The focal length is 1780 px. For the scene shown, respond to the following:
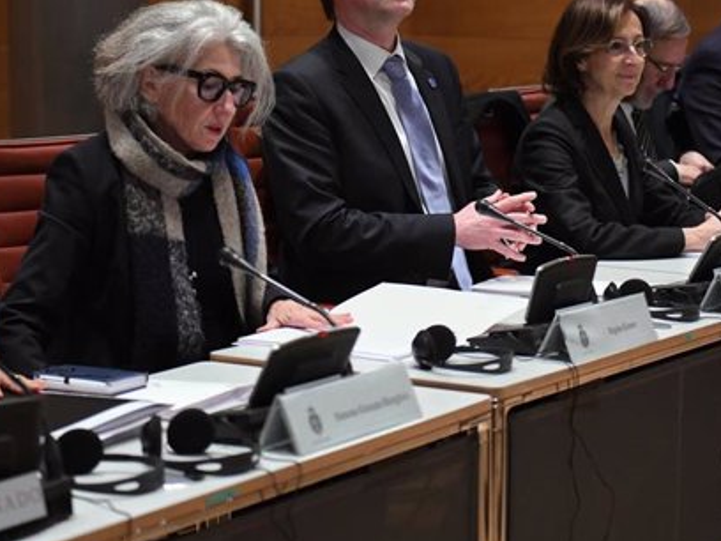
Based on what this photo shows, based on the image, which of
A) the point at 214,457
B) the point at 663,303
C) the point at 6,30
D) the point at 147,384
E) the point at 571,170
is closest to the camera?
the point at 214,457

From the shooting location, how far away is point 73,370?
2.53m

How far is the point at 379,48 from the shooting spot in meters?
3.59

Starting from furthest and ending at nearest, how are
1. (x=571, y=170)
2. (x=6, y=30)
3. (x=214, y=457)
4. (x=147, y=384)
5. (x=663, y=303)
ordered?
(x=6, y=30) → (x=571, y=170) → (x=663, y=303) → (x=147, y=384) → (x=214, y=457)

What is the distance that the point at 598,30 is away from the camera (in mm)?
3809

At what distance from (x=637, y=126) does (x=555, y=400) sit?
1884mm

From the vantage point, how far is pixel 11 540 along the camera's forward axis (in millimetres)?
1782

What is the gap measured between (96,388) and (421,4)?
6080mm

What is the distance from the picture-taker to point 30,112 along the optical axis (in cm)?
565

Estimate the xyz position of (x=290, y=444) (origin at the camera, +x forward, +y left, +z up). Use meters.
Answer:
(2.17, 0.08, -0.21)

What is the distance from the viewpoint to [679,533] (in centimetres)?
309

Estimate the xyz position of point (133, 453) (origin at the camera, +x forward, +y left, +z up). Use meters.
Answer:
(2.13, 0.27, -0.22)

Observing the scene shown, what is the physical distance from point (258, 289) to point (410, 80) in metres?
0.77

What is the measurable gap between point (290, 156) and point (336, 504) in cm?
131

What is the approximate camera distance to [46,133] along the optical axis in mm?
5619

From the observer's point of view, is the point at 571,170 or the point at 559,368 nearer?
the point at 559,368

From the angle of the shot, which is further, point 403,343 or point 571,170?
point 571,170

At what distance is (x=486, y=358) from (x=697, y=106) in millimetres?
2320

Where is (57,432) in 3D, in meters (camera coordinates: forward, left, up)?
(2.16, 0.37, -0.19)

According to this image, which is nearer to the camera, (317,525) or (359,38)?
(317,525)

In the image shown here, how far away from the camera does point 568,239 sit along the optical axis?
12.3 ft

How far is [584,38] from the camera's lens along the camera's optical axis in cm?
382

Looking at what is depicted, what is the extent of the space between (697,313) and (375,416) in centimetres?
99
